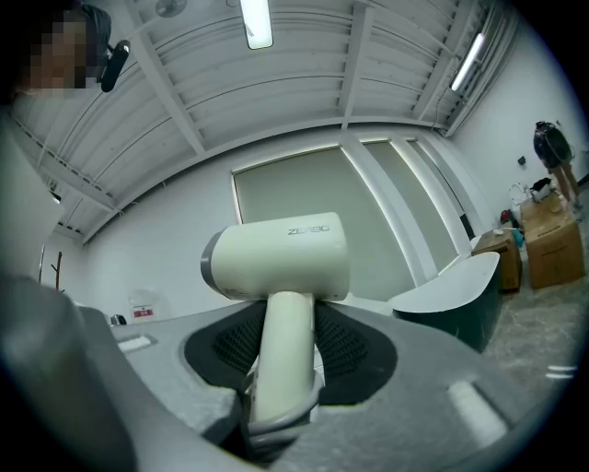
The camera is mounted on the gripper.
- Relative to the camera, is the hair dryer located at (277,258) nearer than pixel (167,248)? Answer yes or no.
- Yes
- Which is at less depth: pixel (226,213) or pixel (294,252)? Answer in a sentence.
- That would be pixel (294,252).
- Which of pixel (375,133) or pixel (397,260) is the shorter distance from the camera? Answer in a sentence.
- It's pixel (397,260).
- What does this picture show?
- A fisheye view of a white-walled room with a beamed ceiling shows a pale hair dryer upright in front of the camera, with cardboard boxes and a person standing off to the right.
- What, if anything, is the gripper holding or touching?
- It appears to be holding a pale hair dryer by its handle.
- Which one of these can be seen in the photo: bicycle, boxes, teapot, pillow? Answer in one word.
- Boxes
